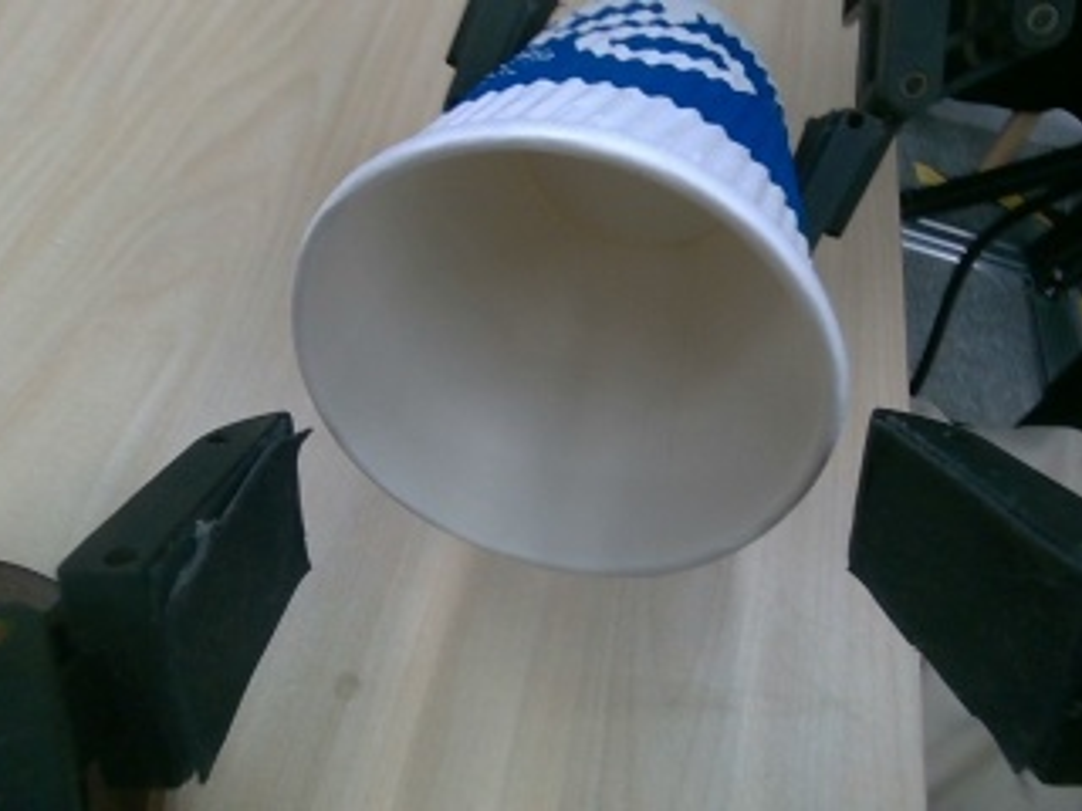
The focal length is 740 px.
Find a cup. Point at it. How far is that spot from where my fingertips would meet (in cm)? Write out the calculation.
Where the fingertips would meet: pixel (570, 454), depth ~ 11.4 cm
Cup: pixel (569, 332), depth ~ 14.4 cm
Forward = object depth - fingertip depth = 14.4 - 11.4 = 3.0 cm
Right of the fingertips ~ 0.3 cm
Down from the fingertips ~ -2.2 cm
Distance = sqrt(forward**2 + right**2 + down**2) = sqrt(3.0**2 + 0.3**2 + (-2.2)**2) = 3.7 cm
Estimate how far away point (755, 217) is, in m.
0.080
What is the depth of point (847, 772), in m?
0.188
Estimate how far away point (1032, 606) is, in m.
0.060
